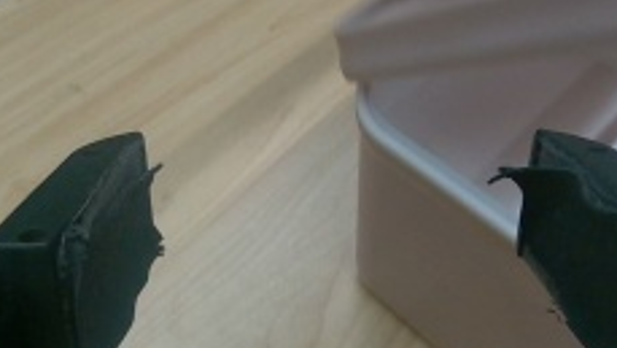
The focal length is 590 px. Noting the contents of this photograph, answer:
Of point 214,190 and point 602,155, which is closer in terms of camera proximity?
point 602,155

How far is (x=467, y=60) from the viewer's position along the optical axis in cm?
14.3

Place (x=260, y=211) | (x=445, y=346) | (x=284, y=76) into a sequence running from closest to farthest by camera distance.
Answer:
(x=445, y=346), (x=260, y=211), (x=284, y=76)

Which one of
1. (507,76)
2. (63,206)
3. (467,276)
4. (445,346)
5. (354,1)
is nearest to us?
(63,206)

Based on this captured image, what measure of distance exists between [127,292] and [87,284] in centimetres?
1.6

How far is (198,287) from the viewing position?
0.300m

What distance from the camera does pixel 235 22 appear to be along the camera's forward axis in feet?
1.379

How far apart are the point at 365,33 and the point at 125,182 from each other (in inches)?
3.89

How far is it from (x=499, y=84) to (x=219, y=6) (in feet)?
0.850

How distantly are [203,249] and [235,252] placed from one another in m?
0.018

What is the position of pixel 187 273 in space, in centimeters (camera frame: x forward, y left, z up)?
(30.4, 6.4, -5.2)

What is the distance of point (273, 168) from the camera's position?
0.343m

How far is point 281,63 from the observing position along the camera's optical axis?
1.294 feet

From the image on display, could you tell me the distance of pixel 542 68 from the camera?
23.6cm

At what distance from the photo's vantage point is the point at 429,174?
181 mm

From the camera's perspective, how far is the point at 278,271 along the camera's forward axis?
304mm

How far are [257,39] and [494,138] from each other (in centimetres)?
23.2

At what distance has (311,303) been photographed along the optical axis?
293mm

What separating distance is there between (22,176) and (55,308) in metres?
0.306

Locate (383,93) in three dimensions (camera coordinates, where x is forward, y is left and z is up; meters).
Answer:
(0.204, -0.026, 0.028)

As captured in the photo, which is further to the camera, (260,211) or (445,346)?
(260,211)

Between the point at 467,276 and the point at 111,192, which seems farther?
the point at 467,276

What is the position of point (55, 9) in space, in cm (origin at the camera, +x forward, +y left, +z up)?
(43.6, 19.0, 12.3)
